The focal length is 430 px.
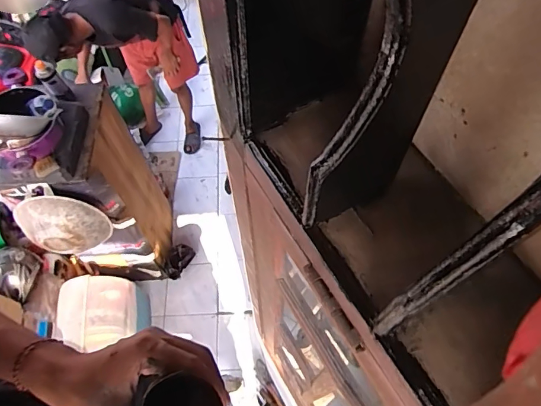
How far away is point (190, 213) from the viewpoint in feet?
9.186

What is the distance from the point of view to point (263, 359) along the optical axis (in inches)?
90.52

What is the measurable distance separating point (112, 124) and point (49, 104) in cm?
52.2

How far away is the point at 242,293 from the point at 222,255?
0.285 meters

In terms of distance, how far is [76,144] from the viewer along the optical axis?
1.483m

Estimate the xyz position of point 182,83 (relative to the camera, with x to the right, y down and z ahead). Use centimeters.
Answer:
(-53.3, -72.0, 257.2)

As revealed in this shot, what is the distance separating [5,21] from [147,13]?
2.922ft

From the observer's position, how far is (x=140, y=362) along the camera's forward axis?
13.22 inches

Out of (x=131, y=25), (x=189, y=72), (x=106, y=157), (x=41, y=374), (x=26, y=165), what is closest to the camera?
(x=41, y=374)

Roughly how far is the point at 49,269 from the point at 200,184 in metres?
1.137

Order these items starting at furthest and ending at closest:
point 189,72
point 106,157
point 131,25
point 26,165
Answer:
point 189,72 → point 131,25 → point 106,157 → point 26,165

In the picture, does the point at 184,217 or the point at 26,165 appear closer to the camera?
the point at 26,165

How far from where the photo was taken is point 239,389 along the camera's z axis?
194.6cm

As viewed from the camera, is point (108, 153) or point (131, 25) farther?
point (131, 25)

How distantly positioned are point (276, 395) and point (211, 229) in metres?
1.083

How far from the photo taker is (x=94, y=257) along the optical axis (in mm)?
2064

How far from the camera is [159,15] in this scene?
2.018 metres

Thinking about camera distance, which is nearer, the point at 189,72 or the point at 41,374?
the point at 41,374

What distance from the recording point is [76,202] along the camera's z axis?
147.2cm

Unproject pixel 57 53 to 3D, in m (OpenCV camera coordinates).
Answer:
(-0.947, -0.662, 1.900)

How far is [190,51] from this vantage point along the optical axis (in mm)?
2470

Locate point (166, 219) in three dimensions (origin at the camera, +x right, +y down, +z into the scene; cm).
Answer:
(-58.1, 8.9, 237.1)

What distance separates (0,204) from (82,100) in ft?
2.695
